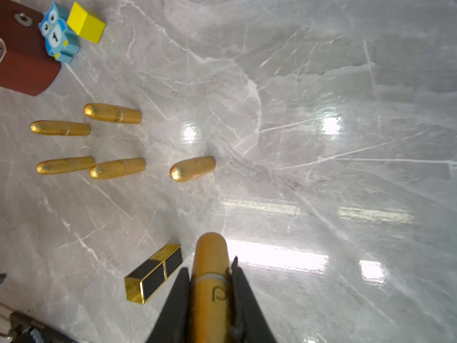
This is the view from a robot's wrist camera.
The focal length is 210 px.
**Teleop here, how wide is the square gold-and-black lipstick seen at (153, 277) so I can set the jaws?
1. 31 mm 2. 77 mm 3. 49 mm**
1

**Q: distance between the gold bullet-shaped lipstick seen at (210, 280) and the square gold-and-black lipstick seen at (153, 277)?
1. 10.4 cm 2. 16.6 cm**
2

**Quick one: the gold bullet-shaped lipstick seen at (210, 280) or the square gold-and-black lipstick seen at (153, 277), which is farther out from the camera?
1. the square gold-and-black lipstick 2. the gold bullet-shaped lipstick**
1

